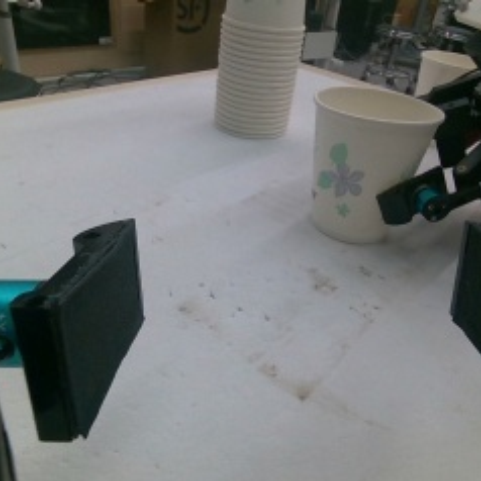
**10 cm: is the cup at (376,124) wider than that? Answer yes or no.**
no

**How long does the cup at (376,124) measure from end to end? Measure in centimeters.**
9.7 cm

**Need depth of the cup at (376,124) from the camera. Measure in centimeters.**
23.4 cm

